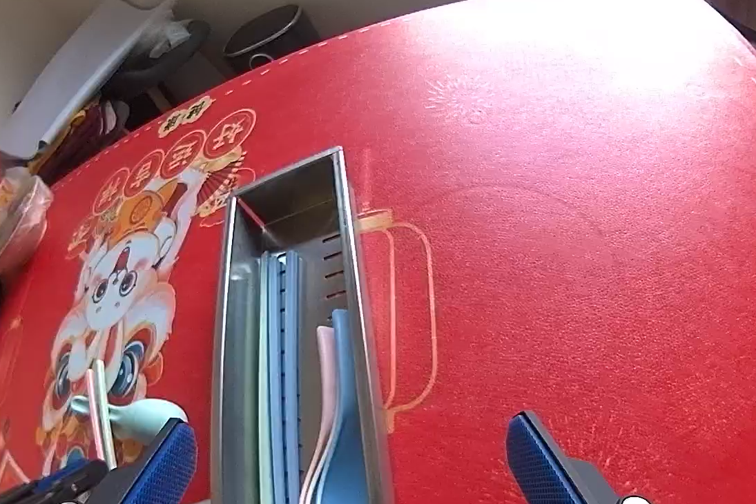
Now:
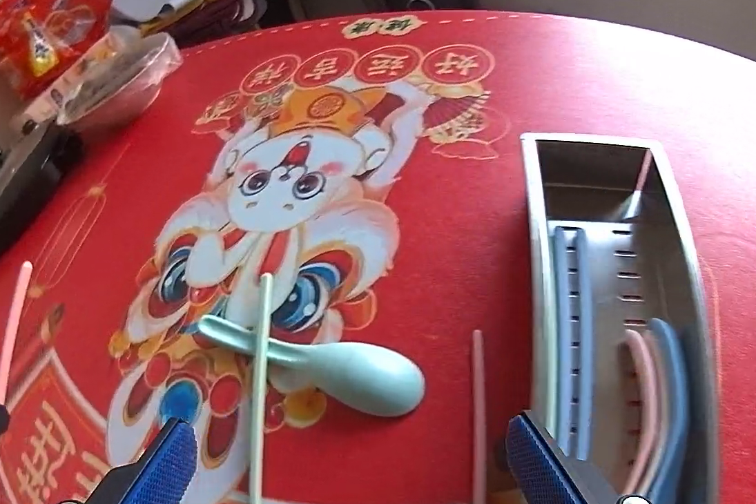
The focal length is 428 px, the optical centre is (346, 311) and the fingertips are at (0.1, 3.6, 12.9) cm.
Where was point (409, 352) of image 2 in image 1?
[180, 391]
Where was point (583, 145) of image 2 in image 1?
[275, 181]
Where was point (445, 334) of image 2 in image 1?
[202, 371]
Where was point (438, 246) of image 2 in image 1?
[198, 305]
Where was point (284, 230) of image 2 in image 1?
[115, 323]
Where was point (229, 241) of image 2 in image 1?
[88, 341]
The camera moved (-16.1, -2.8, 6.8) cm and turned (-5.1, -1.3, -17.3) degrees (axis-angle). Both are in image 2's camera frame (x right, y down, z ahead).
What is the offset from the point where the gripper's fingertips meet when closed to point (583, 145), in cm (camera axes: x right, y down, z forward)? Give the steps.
Same point in image 1: (275, 181)
Lens distortion: too large to triangulate
Estimated depth ≈ 22.4 cm
Right of the camera ≈ 14.9 cm
Down from the camera ≈ -10.5 cm
From the fingertips = (right, down, depth) − fingertips = (14.9, -10.5, 22.4) − (0.1, 3.6, 12.9) = (14.8, -14.1, 9.5) cm
Between the fingers? no
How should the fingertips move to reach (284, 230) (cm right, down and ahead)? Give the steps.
Same point in image 1: (115, 323)
Lens distortion: too large to triangulate
Estimated depth ≈ 30.9 cm
Right of the camera ≈ -4.6 cm
Down from the camera ≈ -6.0 cm
From the fingertips = (right, down, depth) − fingertips = (-4.6, -6.0, 30.9) − (0.1, 3.6, 12.9) = (-4.7, -9.6, 18.0) cm
Between the fingers? no
